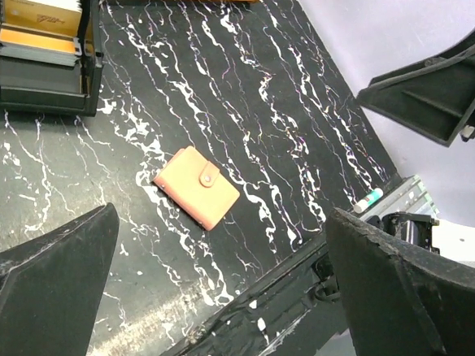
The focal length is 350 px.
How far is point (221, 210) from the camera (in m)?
0.500
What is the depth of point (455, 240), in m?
0.475
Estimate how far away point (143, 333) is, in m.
0.417
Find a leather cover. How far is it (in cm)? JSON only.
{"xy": [191, 181], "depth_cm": 49.6}
